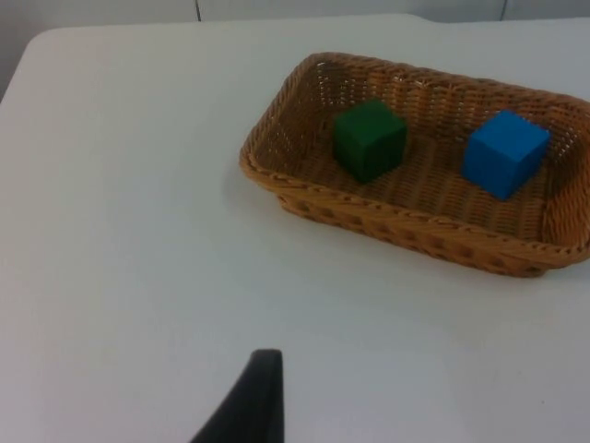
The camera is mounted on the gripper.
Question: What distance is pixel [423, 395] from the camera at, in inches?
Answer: 16.1 in

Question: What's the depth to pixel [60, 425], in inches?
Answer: 15.7 in

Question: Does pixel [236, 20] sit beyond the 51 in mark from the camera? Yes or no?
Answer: no

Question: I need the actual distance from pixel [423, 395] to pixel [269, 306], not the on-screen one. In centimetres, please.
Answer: 13.6 cm

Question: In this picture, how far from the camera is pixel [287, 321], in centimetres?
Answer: 44.9 cm

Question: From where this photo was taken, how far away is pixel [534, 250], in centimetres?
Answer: 40.9 cm

